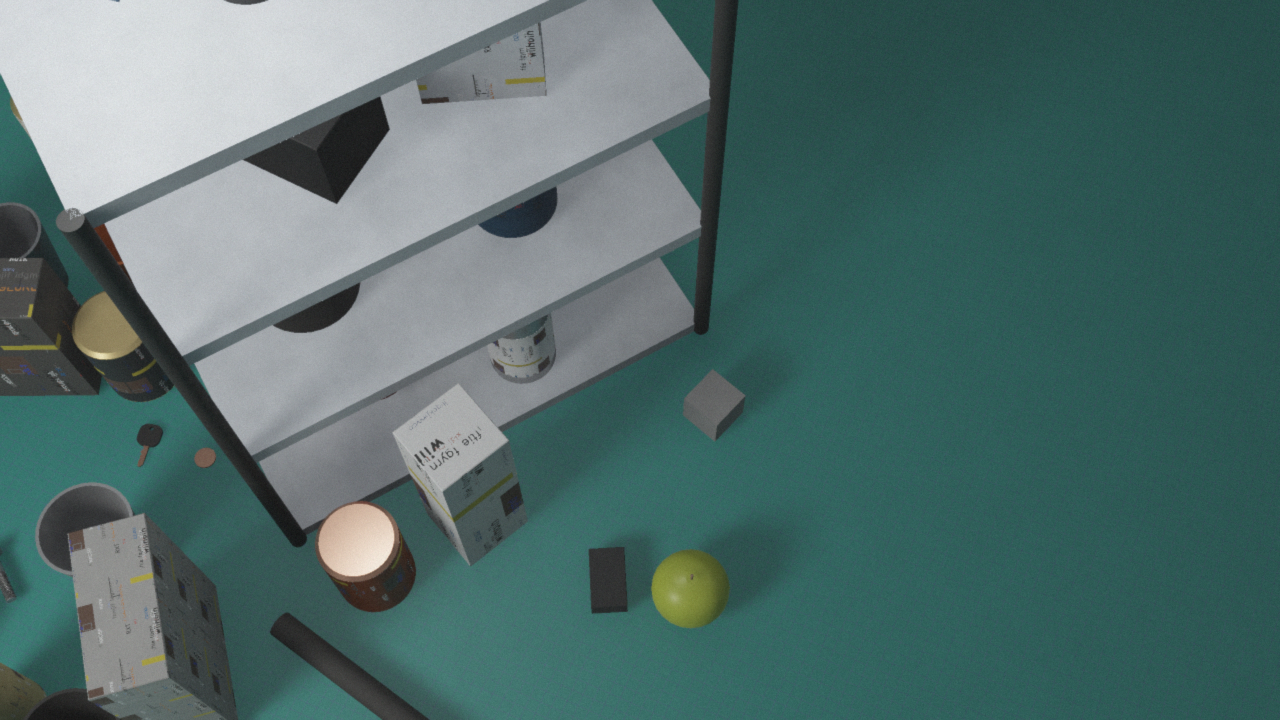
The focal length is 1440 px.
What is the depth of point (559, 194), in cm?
128.9
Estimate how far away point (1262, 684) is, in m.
1.314
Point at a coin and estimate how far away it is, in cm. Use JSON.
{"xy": [205, 457], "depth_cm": 140.9}
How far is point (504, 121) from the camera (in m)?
1.090
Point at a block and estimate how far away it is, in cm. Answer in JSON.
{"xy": [713, 405], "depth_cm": 138.7}
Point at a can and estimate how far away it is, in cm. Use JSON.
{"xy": [365, 556], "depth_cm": 125.4}
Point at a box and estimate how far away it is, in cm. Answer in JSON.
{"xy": [463, 473], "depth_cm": 117.7}
